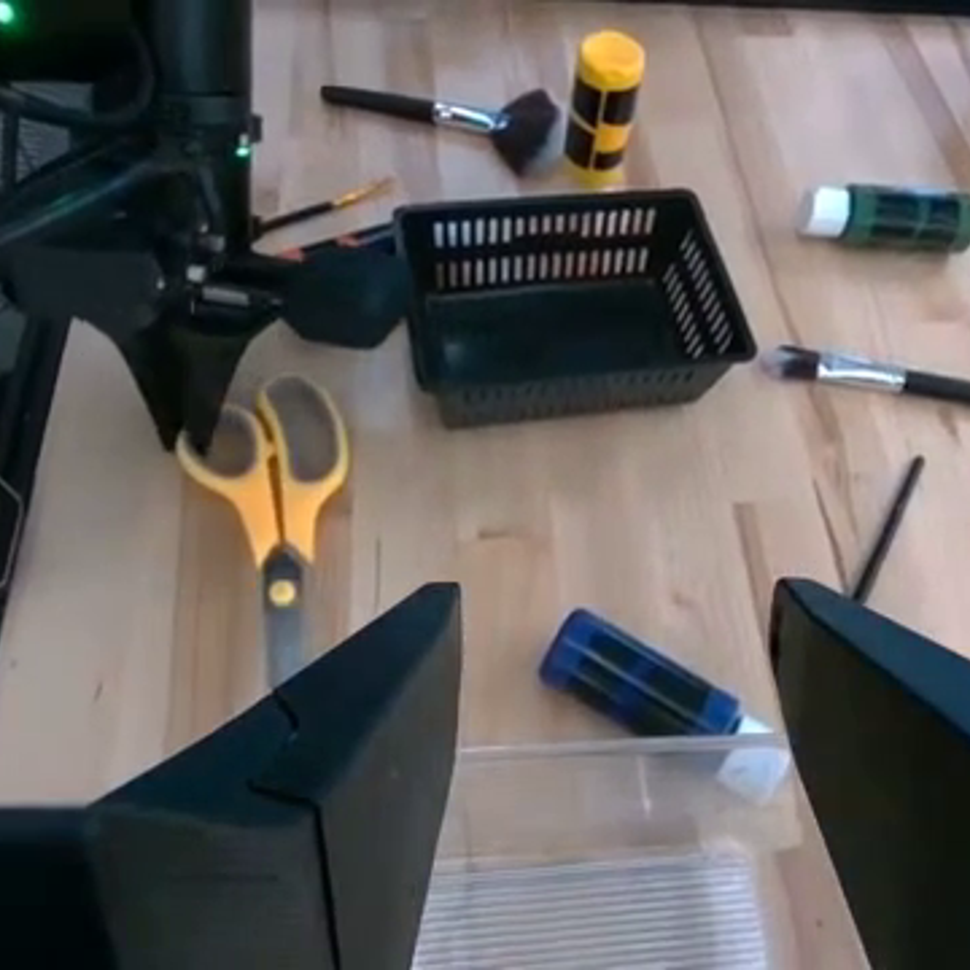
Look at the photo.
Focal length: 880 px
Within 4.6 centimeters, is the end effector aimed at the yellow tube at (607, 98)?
no
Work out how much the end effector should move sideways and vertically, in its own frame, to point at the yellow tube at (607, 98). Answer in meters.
0.015 meters to the right, then 0.081 meters up
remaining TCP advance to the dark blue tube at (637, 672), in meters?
0.198 meters
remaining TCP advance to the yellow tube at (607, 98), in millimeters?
379 millimeters
